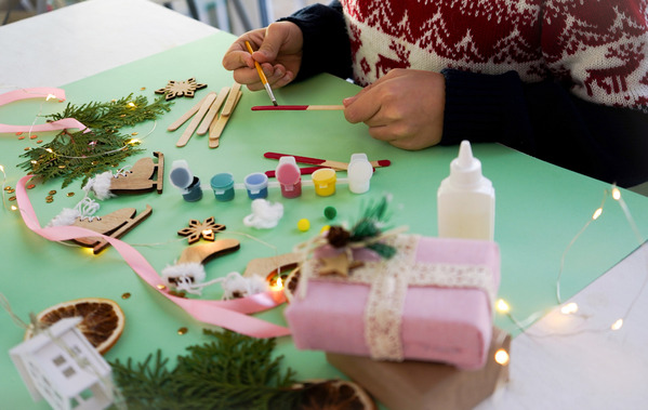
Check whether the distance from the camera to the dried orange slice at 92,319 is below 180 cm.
Yes
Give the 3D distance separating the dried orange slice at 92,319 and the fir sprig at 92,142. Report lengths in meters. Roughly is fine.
~0.32 m
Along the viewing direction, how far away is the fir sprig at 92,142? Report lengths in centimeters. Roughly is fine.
~97 cm
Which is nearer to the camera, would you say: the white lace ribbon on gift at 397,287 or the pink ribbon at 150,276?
The white lace ribbon on gift
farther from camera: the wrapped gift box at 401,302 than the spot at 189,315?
No
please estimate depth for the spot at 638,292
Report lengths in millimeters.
~692 mm
